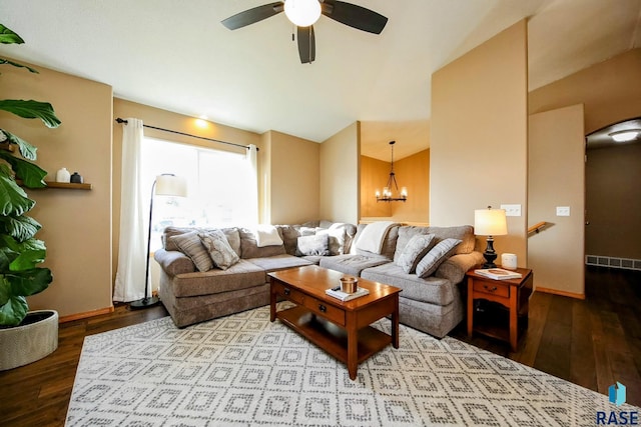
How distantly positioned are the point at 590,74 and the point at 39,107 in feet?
21.5

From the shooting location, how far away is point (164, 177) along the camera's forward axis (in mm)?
2916

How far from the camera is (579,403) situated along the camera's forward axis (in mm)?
1424

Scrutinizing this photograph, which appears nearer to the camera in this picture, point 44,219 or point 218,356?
point 218,356

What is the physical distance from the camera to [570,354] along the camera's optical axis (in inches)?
76.0

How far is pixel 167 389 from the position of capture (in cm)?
157

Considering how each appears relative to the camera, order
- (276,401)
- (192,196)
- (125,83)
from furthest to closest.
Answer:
(192,196)
(125,83)
(276,401)

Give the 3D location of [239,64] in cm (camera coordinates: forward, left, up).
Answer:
(272, 93, 172)

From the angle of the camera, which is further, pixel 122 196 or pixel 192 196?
pixel 192 196

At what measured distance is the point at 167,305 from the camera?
272 centimetres

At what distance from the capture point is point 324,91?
3391mm

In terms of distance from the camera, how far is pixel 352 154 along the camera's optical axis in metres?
4.38

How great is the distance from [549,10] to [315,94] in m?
2.66

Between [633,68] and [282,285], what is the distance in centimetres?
537

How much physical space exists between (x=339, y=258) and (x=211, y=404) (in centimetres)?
219

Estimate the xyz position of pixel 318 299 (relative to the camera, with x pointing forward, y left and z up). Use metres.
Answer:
(1.88, 0.01, -0.68)

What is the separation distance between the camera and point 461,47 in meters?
2.82

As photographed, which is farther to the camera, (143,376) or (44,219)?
(44,219)

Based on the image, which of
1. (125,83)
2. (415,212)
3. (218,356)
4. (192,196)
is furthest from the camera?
(415,212)

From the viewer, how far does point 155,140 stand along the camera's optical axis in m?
3.44

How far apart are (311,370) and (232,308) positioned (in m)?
1.31

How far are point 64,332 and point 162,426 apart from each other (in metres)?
1.93

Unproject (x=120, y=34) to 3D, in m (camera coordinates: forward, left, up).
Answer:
(2.19, 1.85, 1.66)
